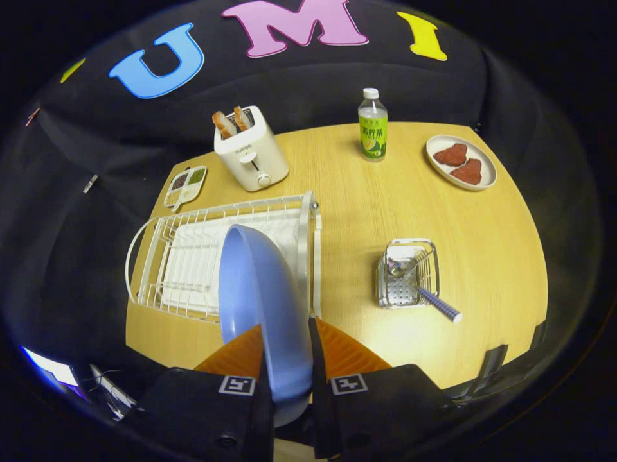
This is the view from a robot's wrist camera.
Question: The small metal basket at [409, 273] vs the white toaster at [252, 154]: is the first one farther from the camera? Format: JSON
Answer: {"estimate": false}

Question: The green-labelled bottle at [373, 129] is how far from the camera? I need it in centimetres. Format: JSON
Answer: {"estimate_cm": 37.3}

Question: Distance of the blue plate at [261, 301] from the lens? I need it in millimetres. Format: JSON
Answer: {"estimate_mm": 95}

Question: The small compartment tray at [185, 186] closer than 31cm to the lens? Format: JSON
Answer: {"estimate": false}

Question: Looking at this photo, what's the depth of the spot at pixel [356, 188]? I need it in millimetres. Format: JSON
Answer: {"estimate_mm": 443}

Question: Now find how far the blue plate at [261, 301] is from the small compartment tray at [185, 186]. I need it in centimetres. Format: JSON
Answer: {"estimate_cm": 64.6}

